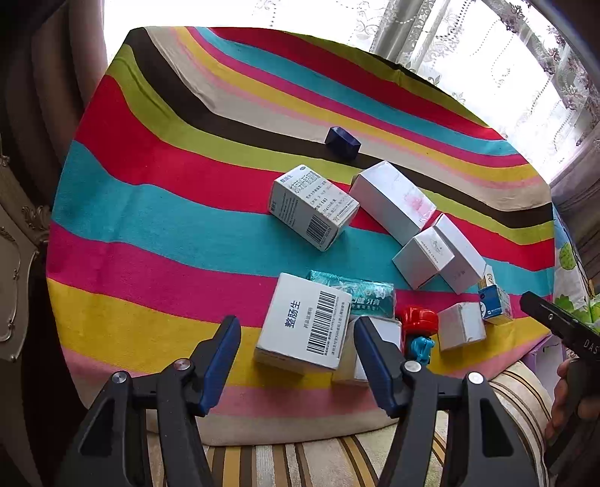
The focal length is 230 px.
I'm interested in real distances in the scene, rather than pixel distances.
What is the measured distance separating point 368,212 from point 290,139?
0.15 metres

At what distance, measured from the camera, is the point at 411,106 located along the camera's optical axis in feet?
1.39

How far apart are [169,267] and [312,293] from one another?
0.11 m

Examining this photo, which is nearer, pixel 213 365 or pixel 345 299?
pixel 213 365

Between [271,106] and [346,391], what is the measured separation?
38.4 centimetres

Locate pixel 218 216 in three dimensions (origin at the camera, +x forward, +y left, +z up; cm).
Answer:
(19.9, 6.9, 3.8)

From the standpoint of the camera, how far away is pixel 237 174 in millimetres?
230

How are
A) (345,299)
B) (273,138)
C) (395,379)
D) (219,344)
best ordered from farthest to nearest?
1. (273,138)
2. (345,299)
3. (219,344)
4. (395,379)

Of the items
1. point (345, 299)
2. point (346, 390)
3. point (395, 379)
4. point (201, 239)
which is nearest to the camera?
point (395, 379)

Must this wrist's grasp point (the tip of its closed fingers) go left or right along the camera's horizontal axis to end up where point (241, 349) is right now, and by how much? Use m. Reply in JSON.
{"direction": "left", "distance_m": 0.038}

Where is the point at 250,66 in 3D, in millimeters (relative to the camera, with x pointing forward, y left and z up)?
(308, 82, 349)

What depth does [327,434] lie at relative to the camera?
13.1 cm

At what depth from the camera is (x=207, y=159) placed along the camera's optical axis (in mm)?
222

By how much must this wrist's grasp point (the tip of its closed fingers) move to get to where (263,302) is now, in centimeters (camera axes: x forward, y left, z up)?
(4.3, 2.4, 0.1)

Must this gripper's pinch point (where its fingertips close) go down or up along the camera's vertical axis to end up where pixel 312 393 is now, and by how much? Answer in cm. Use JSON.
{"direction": "down", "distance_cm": 6.2}

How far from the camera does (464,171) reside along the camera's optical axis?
1.328ft

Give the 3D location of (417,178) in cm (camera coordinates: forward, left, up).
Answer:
(32.3, -19.8, 13.0)

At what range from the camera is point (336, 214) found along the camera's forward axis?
0.18 meters

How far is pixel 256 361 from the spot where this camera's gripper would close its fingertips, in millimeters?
50

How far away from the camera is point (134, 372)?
106mm

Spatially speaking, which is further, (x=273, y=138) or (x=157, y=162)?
(x=273, y=138)

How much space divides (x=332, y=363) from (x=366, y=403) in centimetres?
9.2

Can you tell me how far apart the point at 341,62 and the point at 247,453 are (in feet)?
2.04

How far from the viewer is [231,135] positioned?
9.93 inches

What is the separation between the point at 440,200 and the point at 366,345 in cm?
32.1

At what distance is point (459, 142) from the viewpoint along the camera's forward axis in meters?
0.43

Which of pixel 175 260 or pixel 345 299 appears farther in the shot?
pixel 175 260
